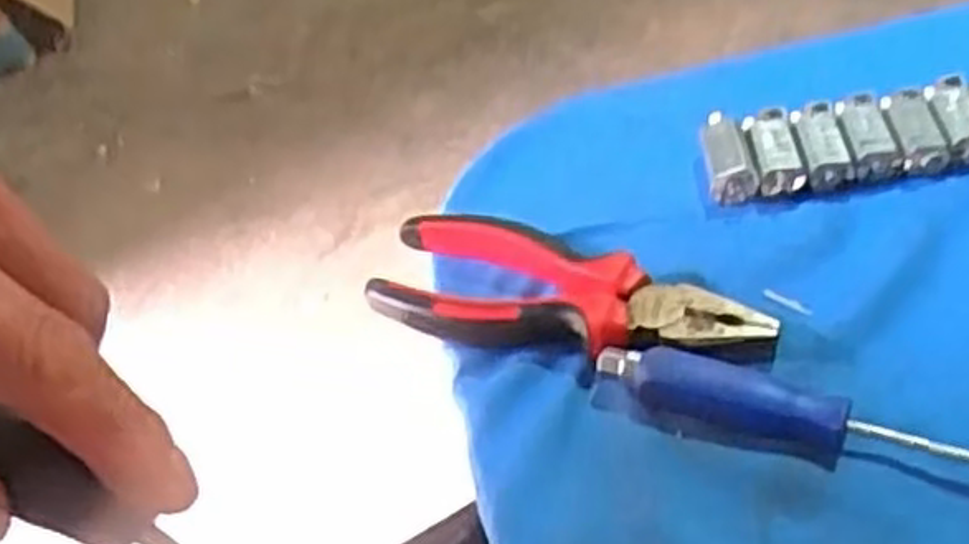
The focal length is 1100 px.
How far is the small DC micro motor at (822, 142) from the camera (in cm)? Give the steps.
Endpoints: (810, 104), (835, 191)
Real span: about 3.9 cm
Apparent span = sqrt((835 - 810)^2 + (191 - 104)^2) = 91 px
Distance from the camera = focal length * real span / apparent span = 1100 * 3.9 / 91 = 47.1 cm
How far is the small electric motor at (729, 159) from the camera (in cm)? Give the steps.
Endpoints: (720, 112), (737, 205)
Real span: about 4.1 cm
Apparent span = sqrt((737 - 720)^2 + (205 - 112)^2) = 95 px
Distance from the camera = focal length * real span / apparent span = 1100 * 4.1 / 95 = 47.5 cm
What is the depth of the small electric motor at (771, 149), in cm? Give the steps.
Endpoints: (764, 110), (787, 196)
Real span: about 3.9 cm
Apparent span = sqrt((787 - 764)^2 + (196 - 110)^2) = 89 px
Distance from the camera = focal length * real span / apparent span = 1100 * 3.9 / 89 = 48.2 cm
